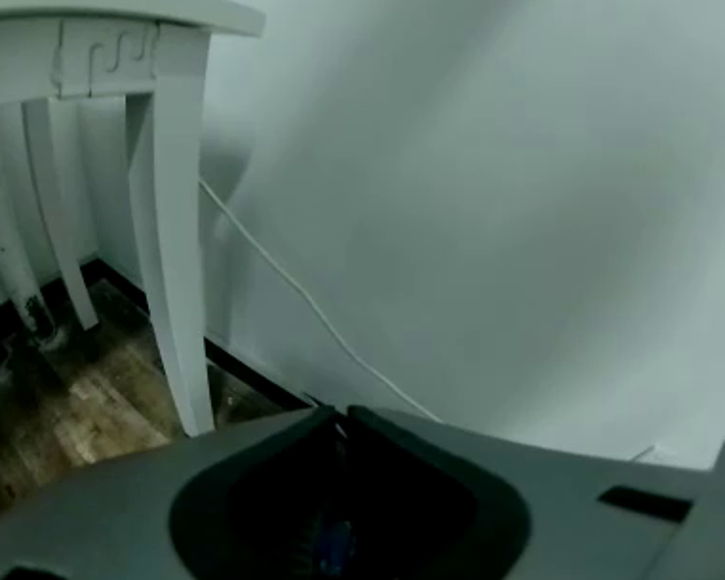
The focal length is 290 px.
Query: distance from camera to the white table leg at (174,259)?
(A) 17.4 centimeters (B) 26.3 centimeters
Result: (B)
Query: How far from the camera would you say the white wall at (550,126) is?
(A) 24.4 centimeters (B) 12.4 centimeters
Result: (A)
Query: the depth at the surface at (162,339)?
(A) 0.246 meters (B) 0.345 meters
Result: (B)
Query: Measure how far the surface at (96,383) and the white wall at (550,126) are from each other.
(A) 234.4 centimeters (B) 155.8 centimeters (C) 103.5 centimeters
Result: (C)
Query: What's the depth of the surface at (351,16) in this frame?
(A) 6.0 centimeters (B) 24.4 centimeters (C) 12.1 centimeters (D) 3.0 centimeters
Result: (B)
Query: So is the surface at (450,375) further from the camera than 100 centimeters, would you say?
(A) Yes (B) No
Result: (B)
